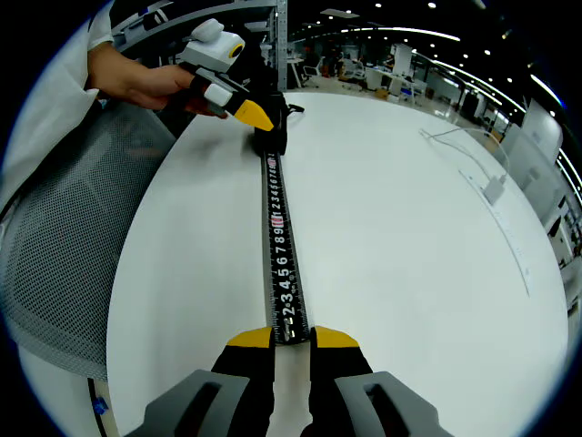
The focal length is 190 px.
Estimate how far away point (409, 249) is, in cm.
15.9
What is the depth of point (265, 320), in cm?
12.7
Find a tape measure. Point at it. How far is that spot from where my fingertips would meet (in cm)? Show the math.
Where the fingertips would meet: at (298, 319), depth ≈ 12.5 cm
Tape measure: at (285, 291), depth ≈ 13.7 cm
Ahead = object depth − fingertip depth = 13.7 − 12.5 = 1.2 cm
Right of the fingertips ≈ -0.9 cm
Down from the fingertips ≈ -1.7 cm
Straight-line distance = √(ahead² + right² + down²) = √(1.2² + (-0.9)² + (-1.7)²) = 2.3 cm
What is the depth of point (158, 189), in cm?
22.2
